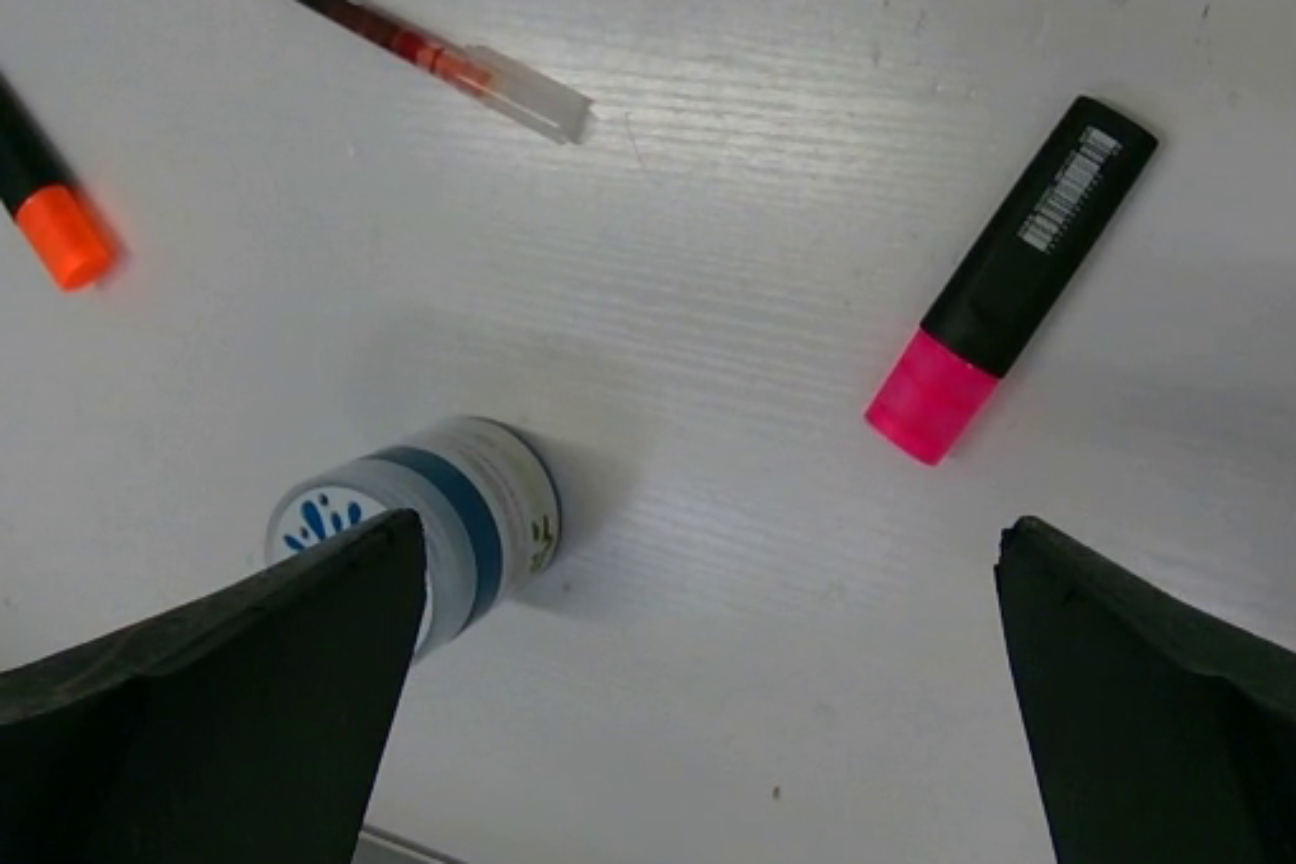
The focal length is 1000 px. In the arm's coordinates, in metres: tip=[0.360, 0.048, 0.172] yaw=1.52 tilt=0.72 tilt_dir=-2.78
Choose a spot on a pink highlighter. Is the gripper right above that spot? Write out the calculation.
Pink highlighter: pixel (982, 324)
Spot straight below the gripper: (902, 369)
Offset right in the image ≈ 0.021 m
Offset up in the image ≈ 0.014 m
Image right, in the arm's axes = (cos(yaw), sin(yaw)) = (cos(1.52), sin(1.52)) = (0.051, 0.999)
Image up, in the arm's axes = (-sin(yaw), cos(yaw)) = (-0.999, 0.051)
Move = offset right · image right + offset up · image up = 0.021 · (0.051, 0.999) + 0.014 · (-0.999, 0.051) = (-0.013, 0.022) m
New position = tip + move = (0.360, 0.048) + (-0.013, 0.022) = (0.347, 0.070) m
Length of the move = √((-0.013)² + 0.022²) = 0.026 m
Lined up (within 0.02 m)? 0.026 ≥ 0.02, so no
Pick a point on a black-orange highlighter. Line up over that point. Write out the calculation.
Black-orange highlighter: pixel (31, 184)
Spot straight below the gripper: (902, 369)
Offset right in the image ≈ -0.333 m
Offset up in the image ≈ 0.052 m
Image right, in the arm's axes = (cos(yaw), sin(yaw)) = (cos(1.52), sin(1.52)) = (0.051, 0.999)
Image up, in the arm's axes = (-sin(yaw), cos(yaw)) = (-0.999, 0.051)
Move = offset right · image right + offset up · image up = -0.333 · (0.051, 0.999) + 0.052 · (-0.999, 0.051) = (-0.069, -0.330) m
New position = tip + move = (0.360, 0.048) + (-0.069, -0.330) = (0.291, -0.282) m
Length of the move = √((-0.069)² + (-0.330)²) = 0.337 m
Lined up already (within 0.02 m)? 0.337 ≥ 0.02, so no
